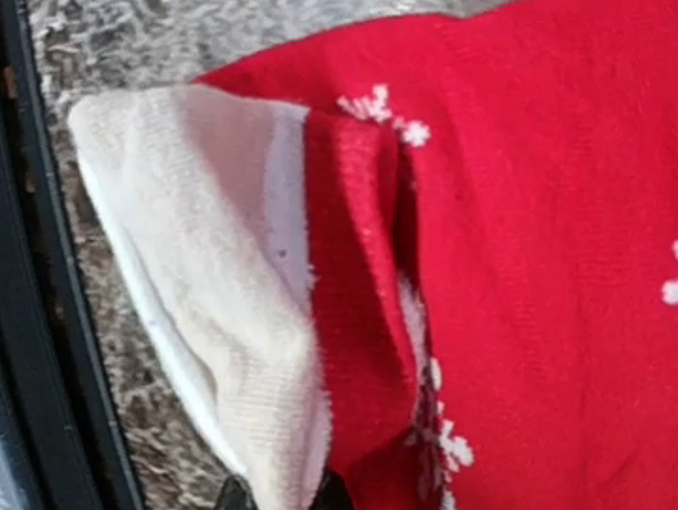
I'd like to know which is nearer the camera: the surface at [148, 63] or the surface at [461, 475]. the surface at [461, 475]
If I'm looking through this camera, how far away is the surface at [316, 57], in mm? 90 millimetres
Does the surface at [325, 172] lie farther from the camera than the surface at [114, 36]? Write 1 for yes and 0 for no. 0
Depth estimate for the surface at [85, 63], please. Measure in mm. 122 millimetres
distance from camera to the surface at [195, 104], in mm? 75 millimetres
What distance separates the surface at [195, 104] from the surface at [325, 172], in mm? 20 millimetres
